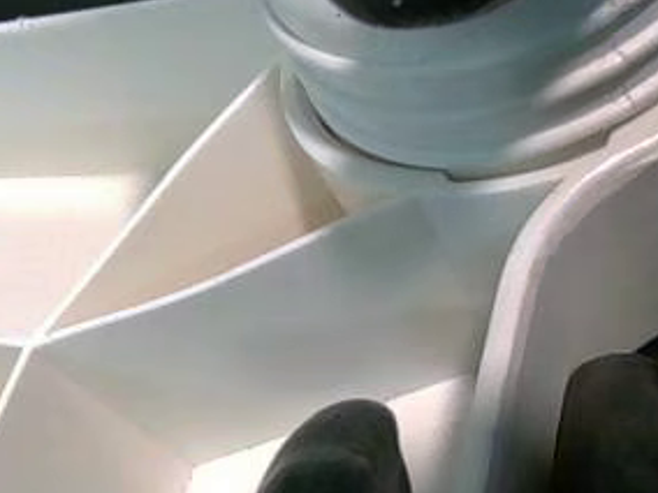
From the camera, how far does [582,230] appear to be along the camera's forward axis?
9.2 cm

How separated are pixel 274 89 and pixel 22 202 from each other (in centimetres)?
9.0

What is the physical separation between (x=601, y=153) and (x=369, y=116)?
0.025 metres

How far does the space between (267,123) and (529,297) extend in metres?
0.062

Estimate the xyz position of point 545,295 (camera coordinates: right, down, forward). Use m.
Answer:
(0.021, 0.005, 0.090)

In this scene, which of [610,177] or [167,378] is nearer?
[610,177]

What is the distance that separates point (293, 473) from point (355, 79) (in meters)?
0.041

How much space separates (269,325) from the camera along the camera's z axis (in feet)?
0.399

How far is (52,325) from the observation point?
0.412 ft

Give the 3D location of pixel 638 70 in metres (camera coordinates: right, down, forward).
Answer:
(0.030, -0.017, 0.092)

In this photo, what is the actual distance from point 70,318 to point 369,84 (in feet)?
0.184

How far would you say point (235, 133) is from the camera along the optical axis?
0.448ft

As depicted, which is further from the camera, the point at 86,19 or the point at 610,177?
the point at 86,19

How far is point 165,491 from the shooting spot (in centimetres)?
14.0

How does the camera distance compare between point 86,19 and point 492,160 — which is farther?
point 86,19

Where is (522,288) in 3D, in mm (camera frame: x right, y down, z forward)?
(18, 4, 87)

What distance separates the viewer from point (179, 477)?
14.2 centimetres

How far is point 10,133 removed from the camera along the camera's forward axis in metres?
0.196

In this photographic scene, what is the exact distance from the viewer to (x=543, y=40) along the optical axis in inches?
3.16

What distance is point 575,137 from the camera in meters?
0.095
